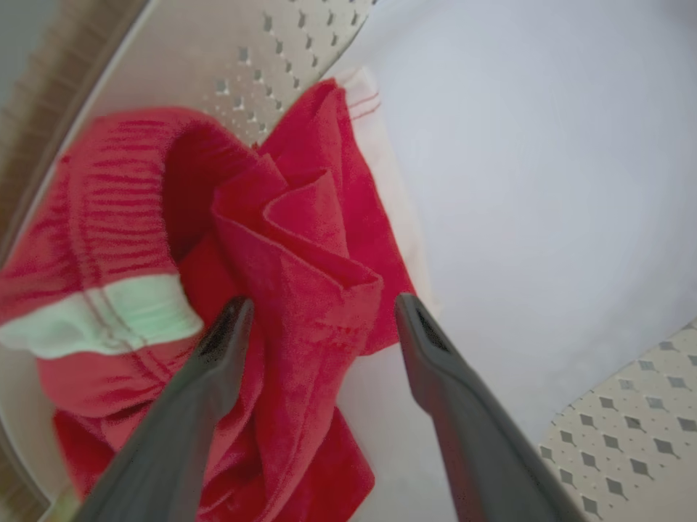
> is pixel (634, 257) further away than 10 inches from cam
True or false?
False
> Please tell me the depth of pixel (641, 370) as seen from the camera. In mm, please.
Approximately 156 millimetres
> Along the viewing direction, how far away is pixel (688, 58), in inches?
Approximately 5.6 inches
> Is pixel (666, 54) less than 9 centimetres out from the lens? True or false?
False
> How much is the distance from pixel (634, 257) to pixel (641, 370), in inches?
Approximately 1.9 inches
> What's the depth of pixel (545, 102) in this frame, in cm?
Approximately 15.6 centimetres
